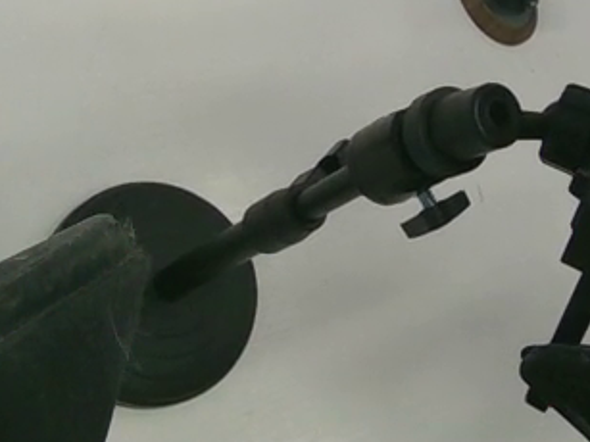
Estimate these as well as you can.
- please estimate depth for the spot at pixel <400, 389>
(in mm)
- 515mm
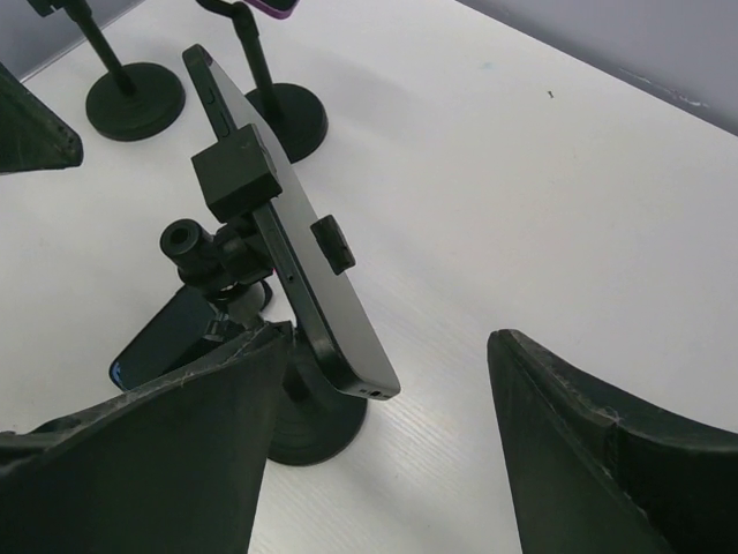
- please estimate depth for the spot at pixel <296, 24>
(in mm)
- 652mm
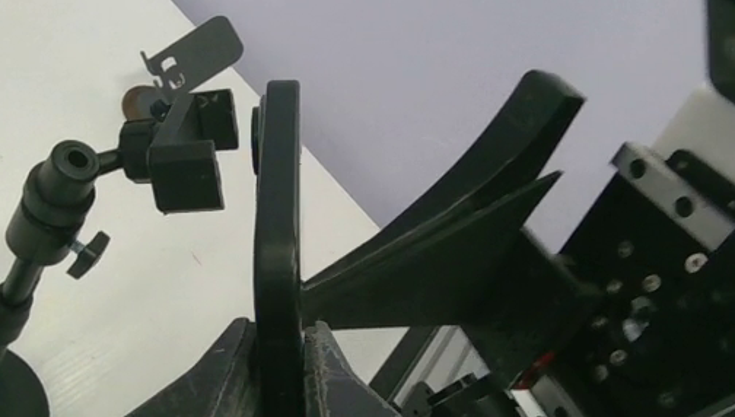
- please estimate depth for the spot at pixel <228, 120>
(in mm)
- 279mm
